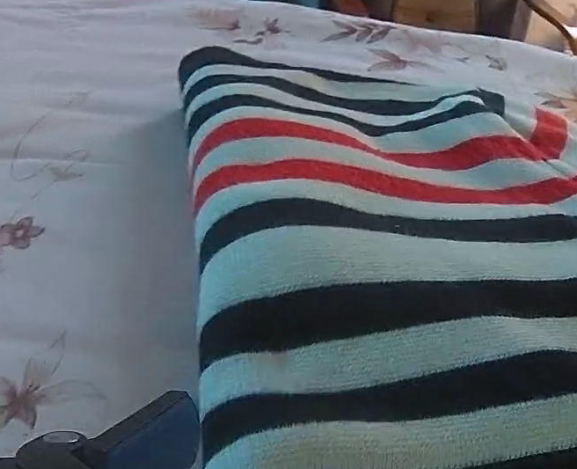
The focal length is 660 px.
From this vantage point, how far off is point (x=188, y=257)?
279 mm

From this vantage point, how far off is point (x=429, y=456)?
165 mm

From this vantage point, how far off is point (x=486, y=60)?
514 mm

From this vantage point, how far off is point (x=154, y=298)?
255 mm

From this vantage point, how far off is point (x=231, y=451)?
163 mm

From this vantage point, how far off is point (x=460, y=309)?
197 mm

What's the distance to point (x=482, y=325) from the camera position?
193 mm

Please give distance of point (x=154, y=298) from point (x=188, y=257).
30 mm

